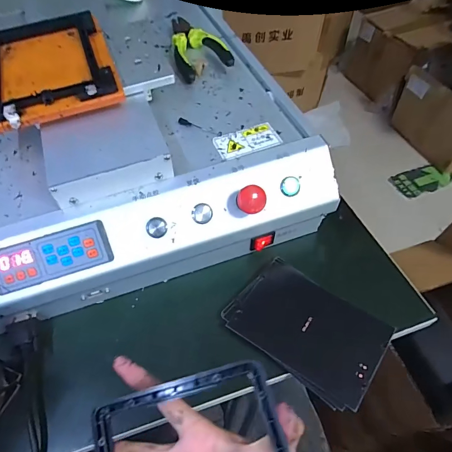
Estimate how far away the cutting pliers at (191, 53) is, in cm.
46.9
